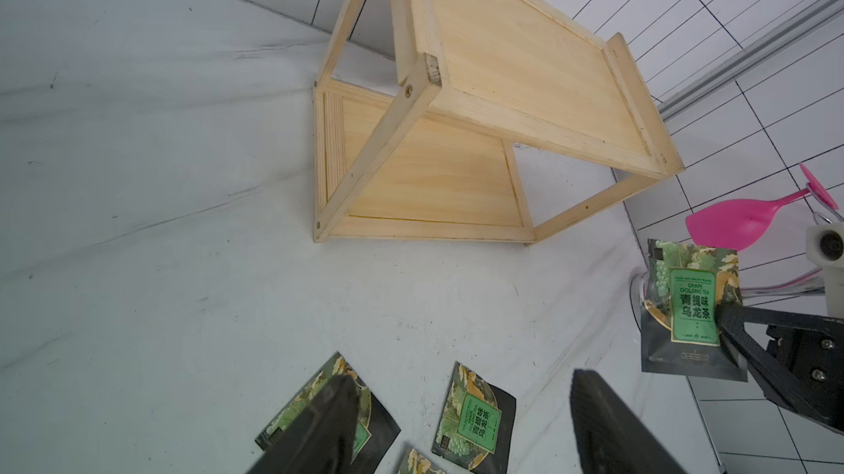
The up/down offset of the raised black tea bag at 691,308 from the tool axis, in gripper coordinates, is 0.09 m down.
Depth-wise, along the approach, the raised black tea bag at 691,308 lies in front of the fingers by 0.12 m.
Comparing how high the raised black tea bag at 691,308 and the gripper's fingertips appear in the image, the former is higher.
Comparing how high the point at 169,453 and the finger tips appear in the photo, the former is lower.
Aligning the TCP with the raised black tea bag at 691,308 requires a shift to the right.
